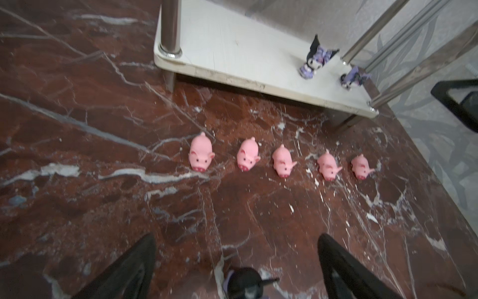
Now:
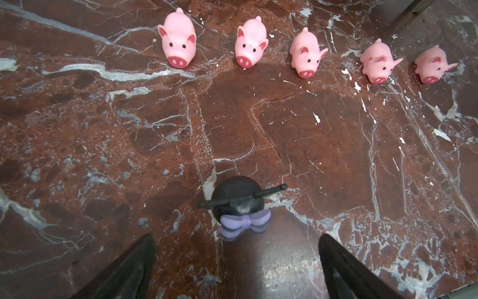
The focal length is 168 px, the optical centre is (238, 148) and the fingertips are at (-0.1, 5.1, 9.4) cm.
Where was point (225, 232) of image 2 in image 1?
out of view
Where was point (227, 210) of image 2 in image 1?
[241, 297]
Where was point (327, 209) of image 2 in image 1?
[301, 284]
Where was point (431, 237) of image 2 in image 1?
out of view
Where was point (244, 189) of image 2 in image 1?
[251, 279]
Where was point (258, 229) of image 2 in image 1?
out of view
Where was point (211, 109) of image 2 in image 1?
[220, 203]
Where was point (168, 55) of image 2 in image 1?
[193, 165]
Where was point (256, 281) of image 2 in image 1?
out of view
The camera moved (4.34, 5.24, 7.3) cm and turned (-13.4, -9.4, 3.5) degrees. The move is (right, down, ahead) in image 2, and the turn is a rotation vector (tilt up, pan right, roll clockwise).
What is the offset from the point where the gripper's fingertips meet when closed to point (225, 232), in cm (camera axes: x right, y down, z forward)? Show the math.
In image 1: out of view, so can't triangulate
Depth by eye: about 9.5 cm
Right of the camera: about -0.7 cm
Down from the camera: about 4.4 cm
Offset = (right, down, depth) - fingertips = (-0.7, 4.4, 9.5) - (-0.1, 5.1, 9.4) = (-0.6, -0.7, 0.1) cm
Between the fingers? yes
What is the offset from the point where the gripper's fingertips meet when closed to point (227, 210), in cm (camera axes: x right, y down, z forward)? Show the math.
In image 1: (241, 297)
Lens distortion: small
Corrected for the turn = (241, 297) rotated by (13.4, 9.4, -3.5) degrees = (273, 239)
Shift in x = 273 - 227 = 46 px
Pixels from centre = 273 - 238 = 35 px
Depth = (focal length * move right - pixels from centre * move ahead) / shift = (168 * 4.34 - 35 * 7.3) / 46 = (729.12 - 255.5) / 46 = 473.62 / 46 = 10.3 cm
Right of the camera: about -0.6 cm
Down from the camera: about 3.5 cm
Offset = (right, down, depth) - fingertips = (-0.6, 3.5, 10.3) - (-0.1, 5.1, 9.4) = (-0.5, -1.6, 0.9) cm
Between the fingers? maybe
